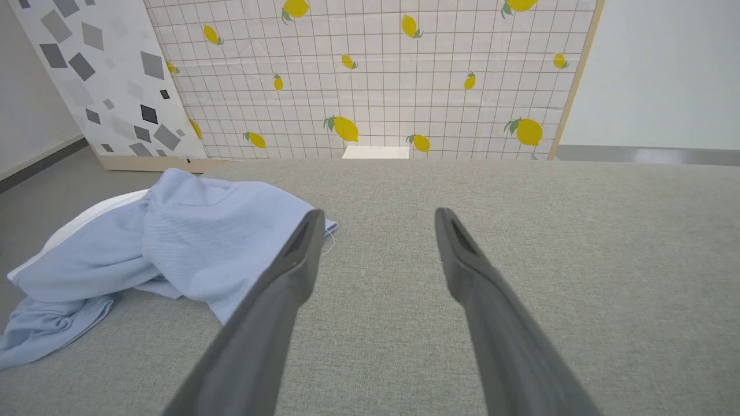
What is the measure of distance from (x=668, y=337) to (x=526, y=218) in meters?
0.149

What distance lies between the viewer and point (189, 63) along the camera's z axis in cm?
89.1

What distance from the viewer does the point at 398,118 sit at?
91.1 centimetres

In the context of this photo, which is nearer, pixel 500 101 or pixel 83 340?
pixel 83 340

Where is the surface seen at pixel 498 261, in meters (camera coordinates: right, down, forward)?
(0.122, 0.060, 0.263)

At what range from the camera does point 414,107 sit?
34.78 inches

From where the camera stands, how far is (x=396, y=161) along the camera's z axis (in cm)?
46.1

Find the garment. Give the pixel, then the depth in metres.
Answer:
[191, 243], 0.227 metres

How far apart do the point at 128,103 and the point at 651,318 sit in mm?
1426

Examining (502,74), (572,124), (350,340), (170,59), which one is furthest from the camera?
(572,124)

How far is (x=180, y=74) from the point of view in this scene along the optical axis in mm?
913

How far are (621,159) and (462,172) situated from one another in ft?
3.542

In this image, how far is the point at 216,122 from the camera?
3.318 feet

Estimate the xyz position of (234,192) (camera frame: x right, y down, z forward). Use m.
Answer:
(-0.133, -0.005, 0.279)

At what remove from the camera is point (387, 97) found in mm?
877

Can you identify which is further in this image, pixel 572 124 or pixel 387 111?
pixel 572 124

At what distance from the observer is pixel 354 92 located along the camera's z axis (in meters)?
0.882

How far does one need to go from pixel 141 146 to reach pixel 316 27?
88.5 centimetres
